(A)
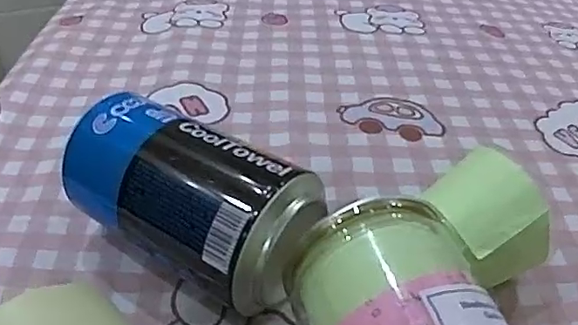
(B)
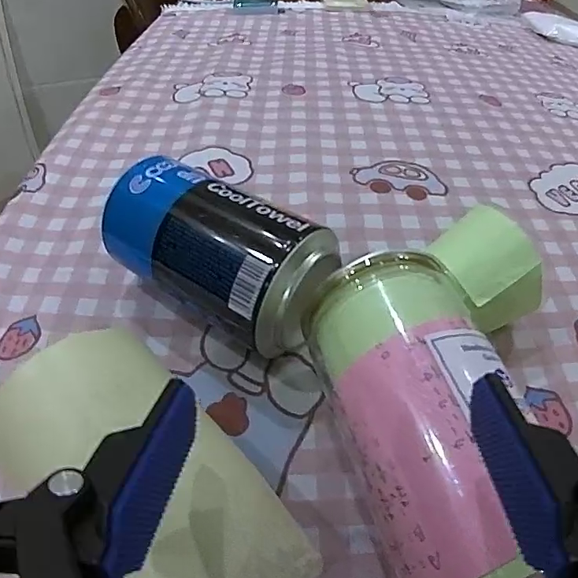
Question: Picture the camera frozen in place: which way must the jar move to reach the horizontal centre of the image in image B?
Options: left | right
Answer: left

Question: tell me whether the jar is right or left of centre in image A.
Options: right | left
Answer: right

